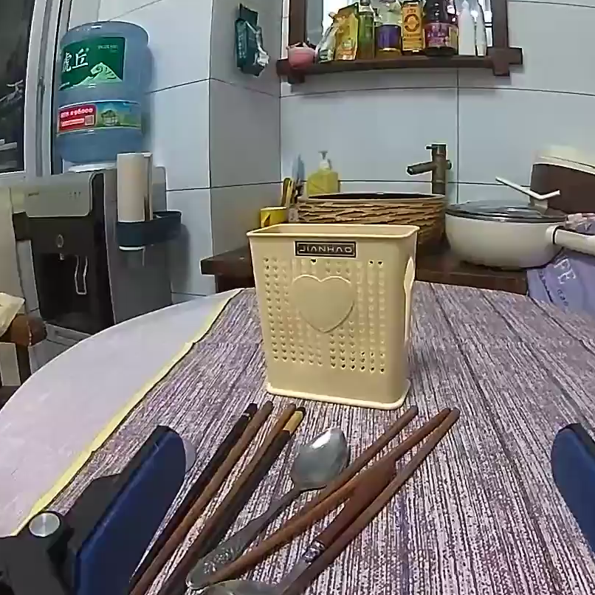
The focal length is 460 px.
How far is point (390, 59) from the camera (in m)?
1.213
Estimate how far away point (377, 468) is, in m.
0.304
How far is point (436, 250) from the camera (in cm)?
114.7
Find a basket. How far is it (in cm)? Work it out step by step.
Location: (334, 287)
Opposite edges: (259, 312), (409, 317)
Span in the image = sqrt((409 - 259)**2 + (317 - 312)**2) = 150 px
Actual span ~ 13.5 cm
Depth = focal length * actual span / span in the image = 460 * 13.5 / 150 = 41.4 cm
